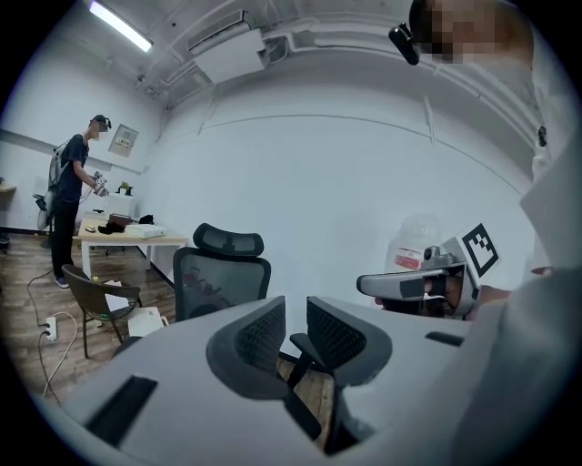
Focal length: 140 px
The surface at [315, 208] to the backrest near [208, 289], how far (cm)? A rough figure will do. 82
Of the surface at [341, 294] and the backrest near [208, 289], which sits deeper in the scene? surface at [341, 294]
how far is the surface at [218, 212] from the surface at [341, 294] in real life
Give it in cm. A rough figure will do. 125
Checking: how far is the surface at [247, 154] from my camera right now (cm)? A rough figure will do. 116
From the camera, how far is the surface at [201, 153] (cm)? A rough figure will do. 135
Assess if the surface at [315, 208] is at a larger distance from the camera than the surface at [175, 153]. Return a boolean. False
